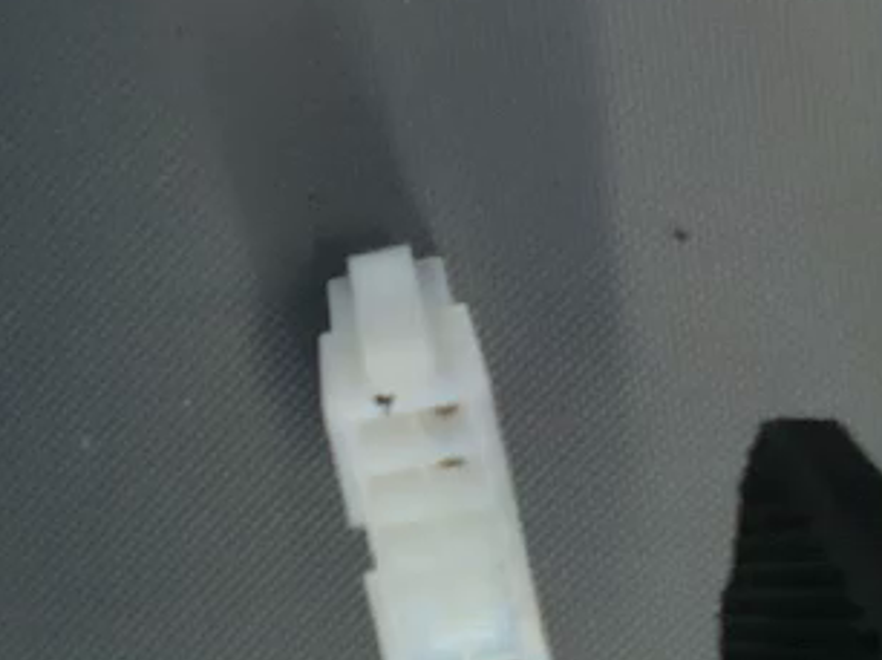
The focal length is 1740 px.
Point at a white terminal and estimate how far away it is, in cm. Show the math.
Pixel: (425, 500)
Edges: (340, 486), (506, 449)
Size in the image = √((506 - 340)² + (486 - 449)²) = 170 px
Actual size ≈ 1.2 cm
Depth = focal length · actual size / size in the image = 1740 · 1.2 / 170 = 12.3 cm
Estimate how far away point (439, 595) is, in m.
0.127
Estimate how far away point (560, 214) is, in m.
0.143
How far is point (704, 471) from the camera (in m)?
0.150
